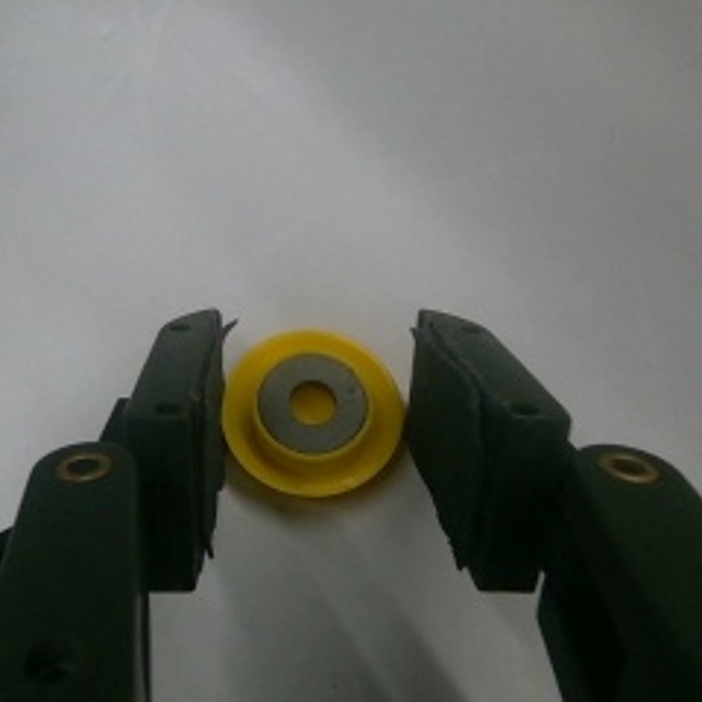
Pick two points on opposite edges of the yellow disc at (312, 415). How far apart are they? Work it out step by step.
True size ~ 2.4 cm
Edge pixels: (312, 331), (312, 495)
Apparent size = 495 - 331 = 164 px
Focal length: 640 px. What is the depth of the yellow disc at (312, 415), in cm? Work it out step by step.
Distance = focal length * true size / apparent size = 640 * 2.4 / 164 = 9.4 cm
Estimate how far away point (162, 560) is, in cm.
7.2
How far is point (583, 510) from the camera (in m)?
0.06
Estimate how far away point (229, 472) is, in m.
0.10
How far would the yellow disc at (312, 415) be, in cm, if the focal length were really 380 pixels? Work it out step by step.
Distance = focal length * true size / apparent size = 380 * 2.4 / 164 = 5.6 cm
